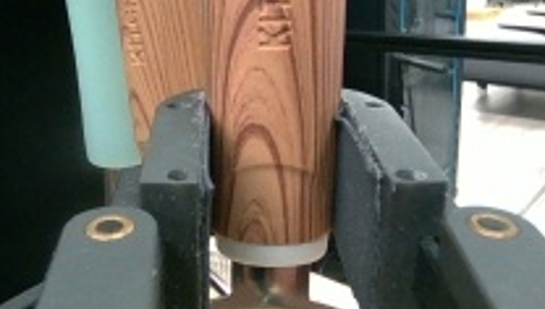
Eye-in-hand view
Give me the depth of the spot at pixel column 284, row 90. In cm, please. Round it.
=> 10 cm
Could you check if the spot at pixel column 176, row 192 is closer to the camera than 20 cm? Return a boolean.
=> true
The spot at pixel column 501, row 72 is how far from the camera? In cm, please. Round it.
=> 304 cm
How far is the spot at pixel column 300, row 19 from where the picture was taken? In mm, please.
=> 93 mm
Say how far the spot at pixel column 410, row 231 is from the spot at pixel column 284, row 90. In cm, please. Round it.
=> 3 cm
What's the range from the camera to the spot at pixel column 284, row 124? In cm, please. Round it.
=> 10 cm
